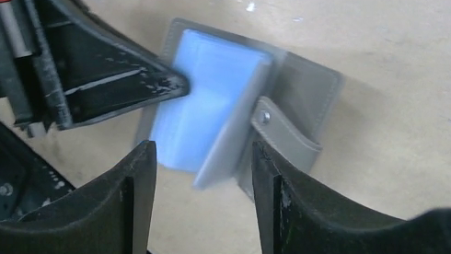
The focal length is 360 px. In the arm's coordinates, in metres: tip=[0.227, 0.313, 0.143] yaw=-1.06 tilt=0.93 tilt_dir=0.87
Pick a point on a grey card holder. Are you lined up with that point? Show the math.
Grey card holder: at (283, 108)
Going straight down, the gripper lands at: (258, 130)
Offset right in the image ≈ 0.013 m
Offset up in the image ≈ 0.013 m
Image right, in the arm's axes = (cos(yaw), sin(yaw)) = (cos(-1.06), sin(-1.06)) = (0.489, -0.872)
Image up, in the arm's axes = (-sin(yaw), cos(yaw)) = (0.872, 0.489)
Move = offset right × image right + offset up × image up = 0.013 × (0.489, -0.872) + 0.013 × (0.872, 0.489) = (0.018, -0.005) m
Goal = tip + move = (0.227, 0.313) + (0.018, -0.005) = (0.245, 0.308) m
Length of the move = √(0.018² + (-0.005)²) = 0.019 m
Lined up (within 0.02 m)? 0.019 < 0.02, so yes
